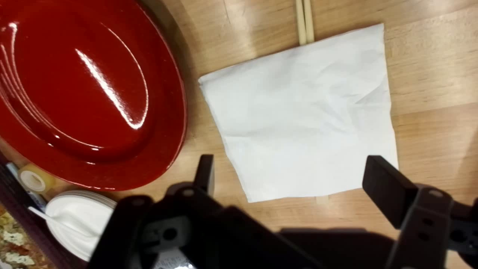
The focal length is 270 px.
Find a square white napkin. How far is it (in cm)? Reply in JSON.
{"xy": [306, 119], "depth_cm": 26.8}
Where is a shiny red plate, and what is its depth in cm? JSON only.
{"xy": [93, 93], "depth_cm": 31.5}
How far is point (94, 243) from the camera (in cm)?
43.8
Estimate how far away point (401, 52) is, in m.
0.226
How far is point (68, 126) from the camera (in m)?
0.347
